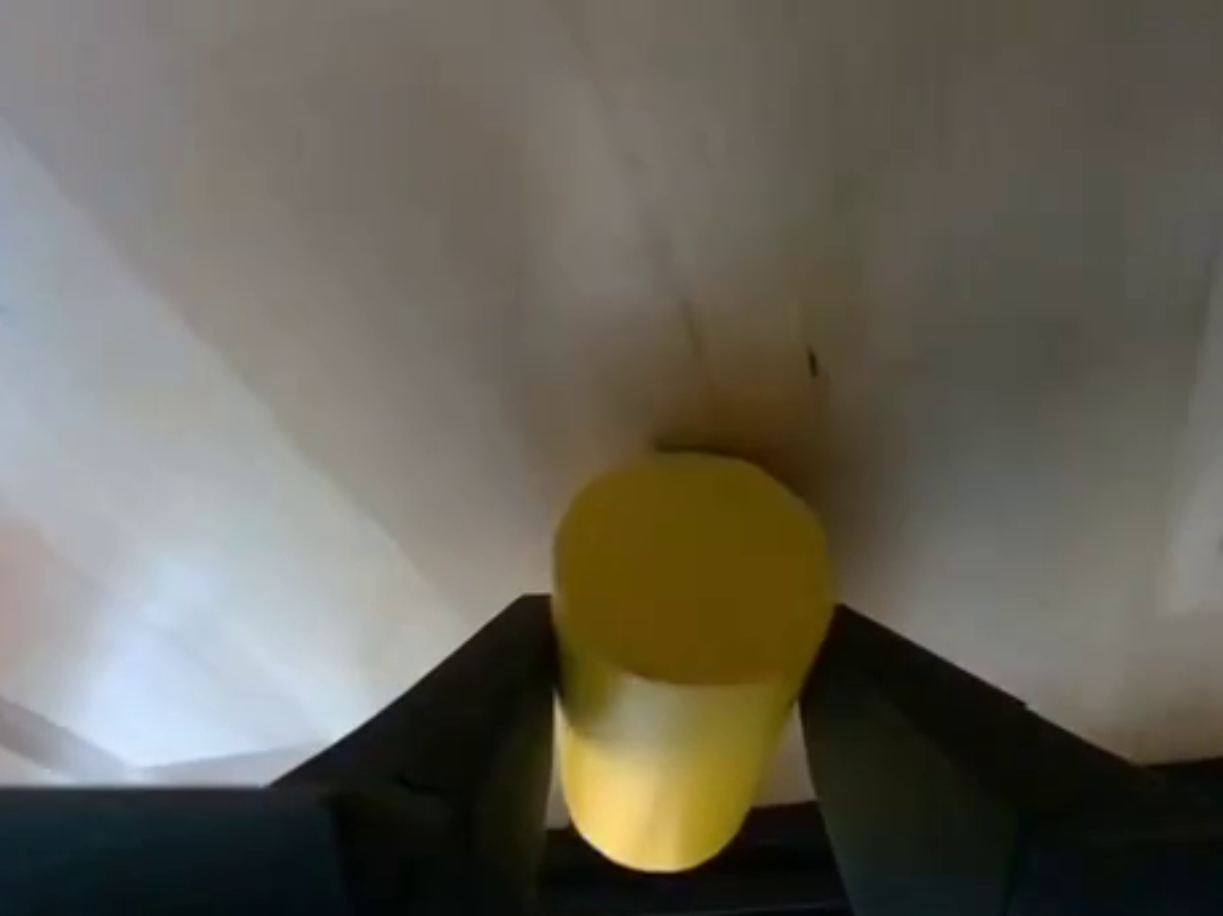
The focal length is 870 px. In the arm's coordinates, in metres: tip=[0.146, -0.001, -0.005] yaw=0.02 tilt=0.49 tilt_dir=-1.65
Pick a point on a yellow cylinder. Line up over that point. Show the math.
Yellow cylinder: at (690, 599)
Where the gripper would land: (656, 640)
Gap right in the picture: about 0.001 m
Gap up in the picture: about 0.021 m
Picture right, in the arm's axes = (cos(yaw), sin(yaw)) = (cos(0.02), sin(0.02)) = (1.000, 0.020)
Picture up, in the arm's axes = (-sin(yaw), cos(yaw)) = (-0.020, 1.000)
Move = gap right * picture right + gap up * picture up = 0.001 * (1.000, 0.020) + 0.021 * (-0.020, 1.000) = (0.001, 0.021) m
Target = tip + move = (0.146, -0.001) + (0.001, 0.021) = (0.147, 0.020) m
Length of the move = sqrt(0.001^2 + 0.021^2) = 0.021 m
Lined up before moving (within 0.02 m)? 0.021 >= 0.02, so no
